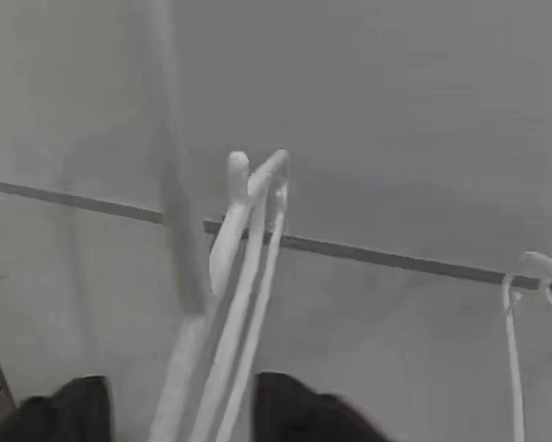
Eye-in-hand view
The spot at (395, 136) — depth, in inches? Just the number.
15.4

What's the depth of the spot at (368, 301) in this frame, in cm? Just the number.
48.3

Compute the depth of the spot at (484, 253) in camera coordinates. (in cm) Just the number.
43.4

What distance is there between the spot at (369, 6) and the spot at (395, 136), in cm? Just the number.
12.6

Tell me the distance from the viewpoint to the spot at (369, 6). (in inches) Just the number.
13.3

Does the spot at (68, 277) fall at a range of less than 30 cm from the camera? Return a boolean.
false

